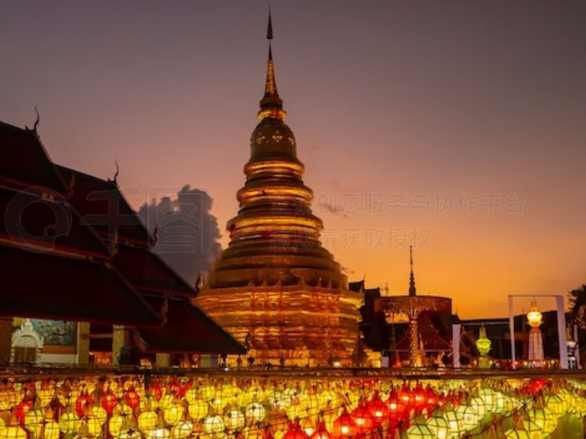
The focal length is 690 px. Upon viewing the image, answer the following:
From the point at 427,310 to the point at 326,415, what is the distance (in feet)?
119

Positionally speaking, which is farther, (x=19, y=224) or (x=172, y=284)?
(x=172, y=284)

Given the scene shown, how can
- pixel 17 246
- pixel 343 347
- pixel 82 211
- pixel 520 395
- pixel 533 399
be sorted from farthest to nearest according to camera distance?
1. pixel 343 347
2. pixel 82 211
3. pixel 17 246
4. pixel 520 395
5. pixel 533 399

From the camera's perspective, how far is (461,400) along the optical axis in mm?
12617

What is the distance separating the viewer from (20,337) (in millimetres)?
19820

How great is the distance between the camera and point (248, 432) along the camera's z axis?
10216 mm

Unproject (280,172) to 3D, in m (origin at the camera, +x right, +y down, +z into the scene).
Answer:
(-0.82, -3.02, 44.22)

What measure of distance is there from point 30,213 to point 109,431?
11.0 m

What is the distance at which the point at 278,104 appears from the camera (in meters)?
47.3

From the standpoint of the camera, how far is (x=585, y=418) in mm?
16096

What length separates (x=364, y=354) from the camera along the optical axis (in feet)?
142

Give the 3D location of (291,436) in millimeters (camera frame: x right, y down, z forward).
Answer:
(-18, 3105, 9827)

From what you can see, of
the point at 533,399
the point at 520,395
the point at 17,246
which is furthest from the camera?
the point at 17,246

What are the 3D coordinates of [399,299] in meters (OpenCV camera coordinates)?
(6.94, 5.26, 45.16)

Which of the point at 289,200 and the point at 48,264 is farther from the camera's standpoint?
the point at 289,200

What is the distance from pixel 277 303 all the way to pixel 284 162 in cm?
1020

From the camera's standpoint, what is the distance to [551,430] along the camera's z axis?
1086 cm

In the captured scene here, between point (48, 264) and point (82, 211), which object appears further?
point (82, 211)

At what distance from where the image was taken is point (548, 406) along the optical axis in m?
11.3

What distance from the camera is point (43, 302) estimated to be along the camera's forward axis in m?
18.3

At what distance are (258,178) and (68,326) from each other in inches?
947

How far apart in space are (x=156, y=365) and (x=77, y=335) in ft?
13.8

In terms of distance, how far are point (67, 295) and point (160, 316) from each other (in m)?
3.52
